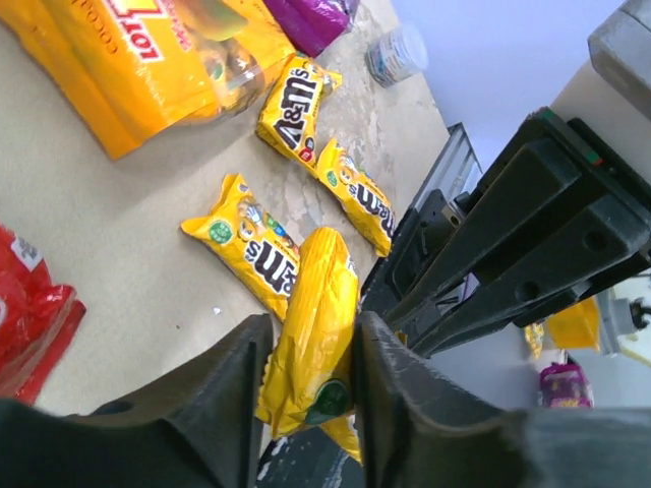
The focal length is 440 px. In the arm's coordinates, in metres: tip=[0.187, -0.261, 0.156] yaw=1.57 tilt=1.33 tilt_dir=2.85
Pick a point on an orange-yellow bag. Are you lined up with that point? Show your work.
Orange-yellow bag: pixel (157, 63)
Going straight down, the gripper lands at: (115, 355)
Error right in the picture ≈ -0.036 m, ignoring height (the point only appears right of the landing spot because of the viewpoint)
Error up in the picture ≈ 0.133 m
Picture right, in the arm's axes = (cos(yaw), sin(yaw)) = (cos(1.57), sin(1.57)) = (0.001, 1.000)
Picture up, in the arm's axes = (-sin(yaw), cos(yaw)) = (-1.000, 0.001)
Move = error right · picture right + error up · picture up = -0.036 · (0.001, 1.000) + 0.133 · (-1.000, 0.001) = (-0.133, -0.036) m
Target = tip + move = (0.187, -0.261) + (-0.133, -0.036) = (0.054, -0.297) m
Distance to move = √((-0.133)² + (-0.036)²) = 0.138 m
Lined up (within 0.02 m)? 0.138 ≥ 0.02, so no
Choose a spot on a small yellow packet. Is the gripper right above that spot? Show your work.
Small yellow packet: pixel (241, 231)
Going straight down, the gripper lands at: (115, 355)
Error right in the picture ≈ 0.062 m
Error up in the picture ≈ 0.088 m
Picture right, in the arm's axes = (cos(yaw), sin(yaw)) = (cos(1.57), sin(1.57)) = (0.001, 1.000)
Picture up, in the arm's axes = (-sin(yaw), cos(yaw)) = (-1.000, 0.001)
Move = error right · picture right + error up · picture up = 0.062 · (0.001, 1.000) + 0.088 · (-1.000, 0.001) = (-0.088, 0.062) m
Target = tip + move = (0.187, -0.261) + (-0.088, 0.062) = (0.099, -0.199) m
Distance to move = √((-0.088)² + 0.062²) = 0.108 m
Lined up (within 0.02 m)? 0.108 ≥ 0.02, so no
